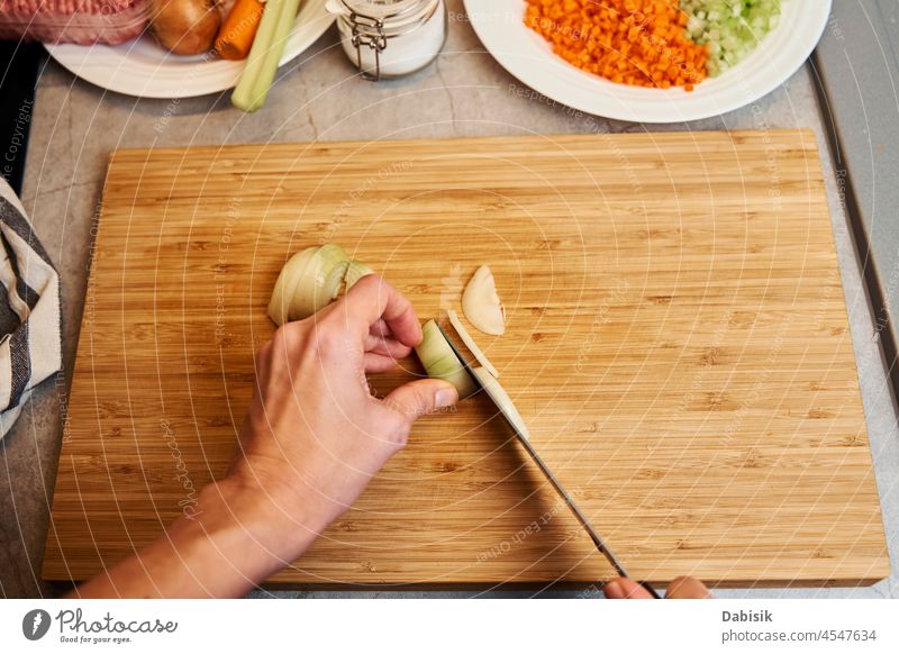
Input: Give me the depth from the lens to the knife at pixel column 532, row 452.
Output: 0.673 meters.
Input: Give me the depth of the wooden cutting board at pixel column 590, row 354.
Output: 0.723 meters.
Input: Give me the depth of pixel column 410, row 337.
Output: 0.700 meters.
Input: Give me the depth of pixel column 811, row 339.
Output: 0.724 meters.
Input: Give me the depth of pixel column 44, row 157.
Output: 0.817 meters.
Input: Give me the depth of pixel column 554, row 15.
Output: 0.787 meters.
